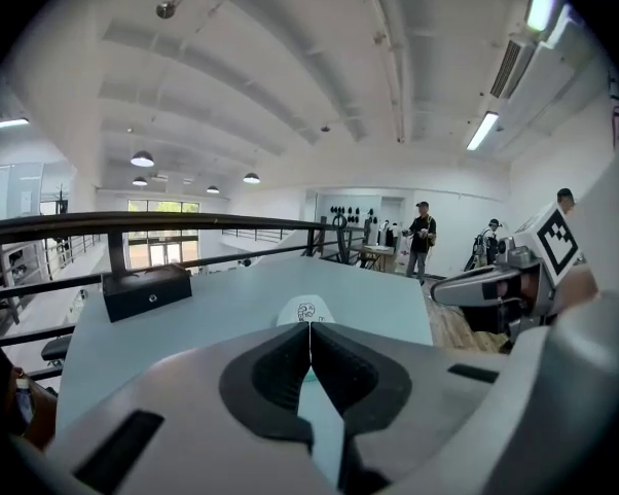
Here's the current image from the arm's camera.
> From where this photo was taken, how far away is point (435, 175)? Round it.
roughly 312 centimeters
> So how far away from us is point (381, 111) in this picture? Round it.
roughly 258 centimeters
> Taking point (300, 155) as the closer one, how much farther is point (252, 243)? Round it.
roughly 135 centimeters
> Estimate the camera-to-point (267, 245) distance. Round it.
roughly 582 centimeters
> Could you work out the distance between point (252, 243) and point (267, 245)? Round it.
roughly 79 centimeters
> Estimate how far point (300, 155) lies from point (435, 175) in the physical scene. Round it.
roughly 406 centimeters
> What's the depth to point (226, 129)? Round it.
roughly 328 centimeters
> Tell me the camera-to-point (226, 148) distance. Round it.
roughly 429 centimeters
